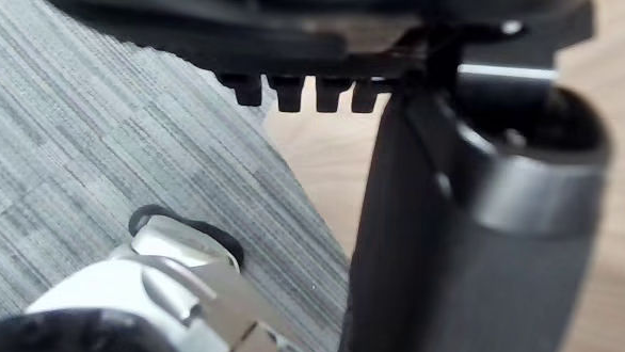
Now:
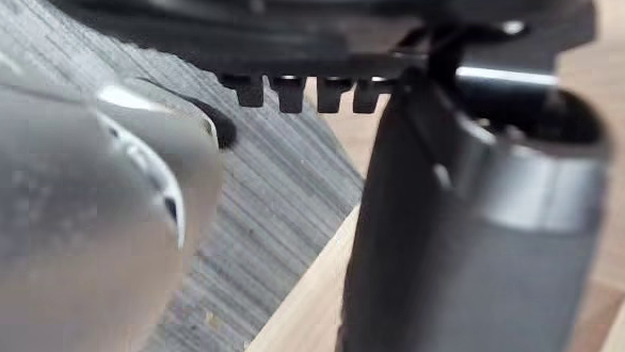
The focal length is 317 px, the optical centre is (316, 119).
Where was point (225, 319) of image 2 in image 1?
out of view
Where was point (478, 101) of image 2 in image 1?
on the gripper
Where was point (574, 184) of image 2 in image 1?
moved
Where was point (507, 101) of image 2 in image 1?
on the gripper
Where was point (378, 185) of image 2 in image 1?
on the gripper
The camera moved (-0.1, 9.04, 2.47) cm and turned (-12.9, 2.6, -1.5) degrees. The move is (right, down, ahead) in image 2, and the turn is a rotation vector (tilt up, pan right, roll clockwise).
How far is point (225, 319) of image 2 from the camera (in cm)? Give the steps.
Same point in image 1: out of view, so can't triangulate
Depth by eye ≈ 58.7 cm
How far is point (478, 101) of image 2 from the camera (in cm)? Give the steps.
Same point in image 1: it moves with the camera, so can't triangulate
Depth by eye ≈ 5.2 cm
